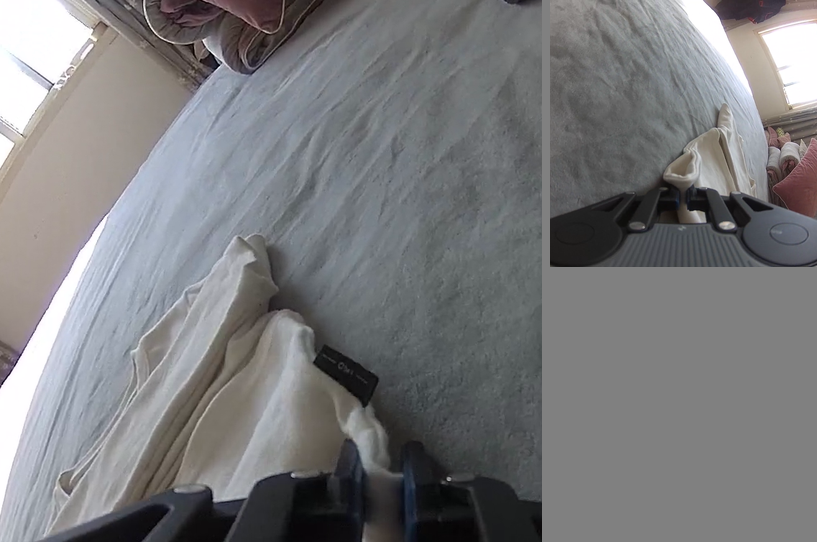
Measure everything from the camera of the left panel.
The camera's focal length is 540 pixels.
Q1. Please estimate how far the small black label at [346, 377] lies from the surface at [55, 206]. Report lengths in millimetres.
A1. 2594 millimetres

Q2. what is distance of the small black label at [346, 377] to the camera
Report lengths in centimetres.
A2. 16.2 centimetres

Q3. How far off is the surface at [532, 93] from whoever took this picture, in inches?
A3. 8.3 inches

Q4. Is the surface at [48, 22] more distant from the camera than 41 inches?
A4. Yes

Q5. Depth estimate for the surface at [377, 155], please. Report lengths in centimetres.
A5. 29.8 centimetres

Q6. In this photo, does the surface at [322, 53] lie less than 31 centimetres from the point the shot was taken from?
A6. No

